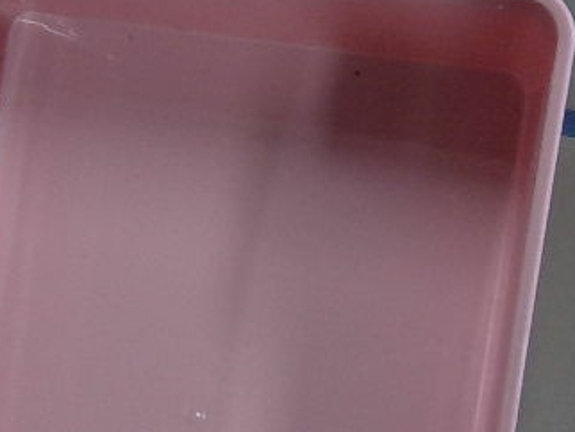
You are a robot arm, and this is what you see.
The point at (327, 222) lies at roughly 33.2 centimetres from the camera.
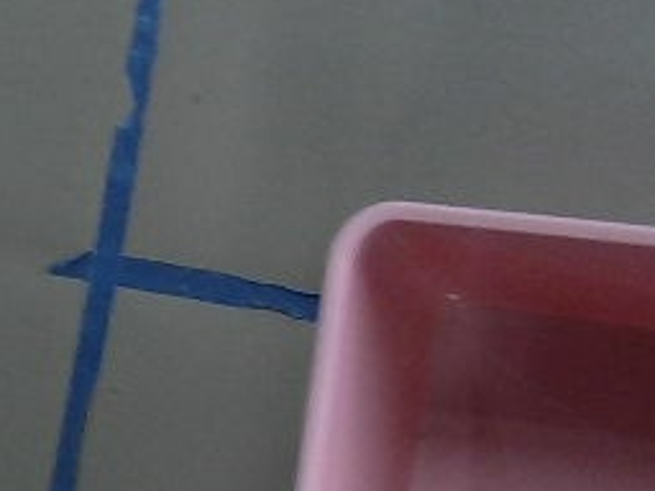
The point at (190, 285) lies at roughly 37.7 centimetres from the camera.
